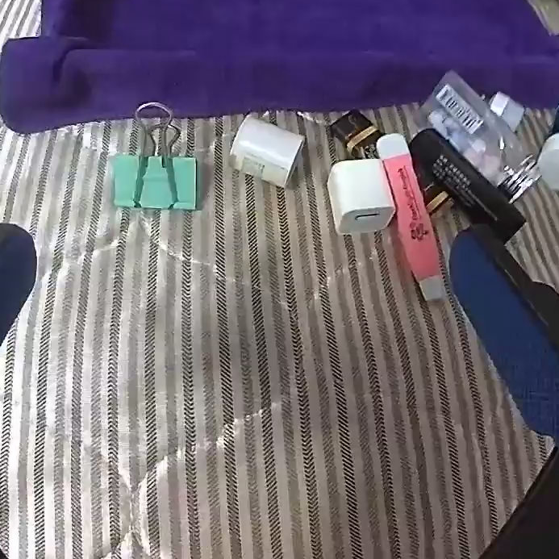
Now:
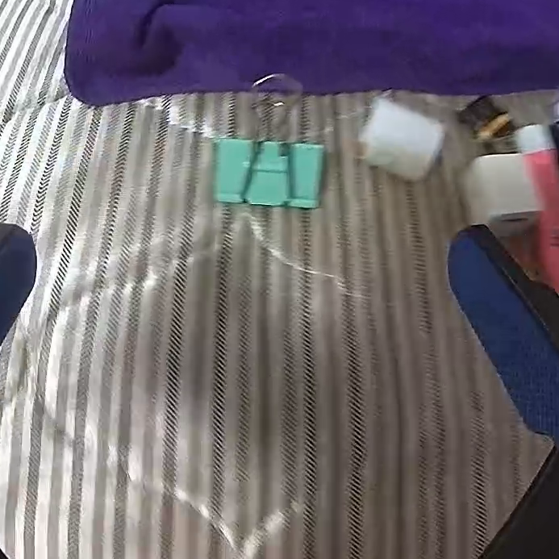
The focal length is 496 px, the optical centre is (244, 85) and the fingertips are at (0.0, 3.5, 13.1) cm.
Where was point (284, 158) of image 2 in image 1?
[166, 170]
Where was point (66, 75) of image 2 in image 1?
[0, 110]
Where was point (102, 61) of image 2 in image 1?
[27, 98]
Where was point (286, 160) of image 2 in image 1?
[168, 171]
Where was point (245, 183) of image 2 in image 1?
[137, 191]
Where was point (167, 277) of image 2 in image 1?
[76, 268]
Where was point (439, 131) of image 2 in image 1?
[299, 143]
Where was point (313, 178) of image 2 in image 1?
[192, 185]
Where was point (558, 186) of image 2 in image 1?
[415, 186]
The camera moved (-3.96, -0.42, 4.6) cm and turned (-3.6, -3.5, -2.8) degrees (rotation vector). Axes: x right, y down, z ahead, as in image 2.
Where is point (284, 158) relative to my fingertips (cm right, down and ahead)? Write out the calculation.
In image 1: (166, 170)
Lens distortion: small
Without the rotation = (166, 170) rotated by (3.6, 3.5, 2.8) degrees = (194, 135)
Shift in x = 194 − 284 = -90 px
Pixels from centre = 194 − 244 = -50 px
Depth = (focal length × move right − pixels from centre × move ahead) / shift = (496 × (-3.96) − (-50) × 4.6) / (-90) = (-1964.16 − (-230)) / (-90) = -1734.16 / (-90) = 19.3 cm
Right of the camera = (x − centre x) × depth / focal length = (284 − 244) × 19.3 / 496 = 1.6 cm
Down from the camera = (y − centre y) × depth / focal length = (158 − 85) × 19.3 / 496 = 2.8 cm
From the fingertips = (right, down, depth) − fingertips = (1.6, 2.8, 19.3) − (0.0, 3.5, 13.1) = (1.6, -0.7, 6.2) cm
If I closed now, would that point be between the fingertips? no
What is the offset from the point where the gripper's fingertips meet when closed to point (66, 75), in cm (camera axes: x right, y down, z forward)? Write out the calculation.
In image 1: (0, 110)
Lens distortion: too large to triangulate
Depth ≈ 21.1 cm
Right of the camera ≈ -7.9 cm
Down from the camera ≈ -0.5 cm
From the fingertips = (right, down, depth) − fingertips = (-7.9, -0.5, 21.1) − (0.0, 3.5, 13.1) = (-7.9, -4.0, 8.0) cm
If I closed now, would that point be between the fingertips? no
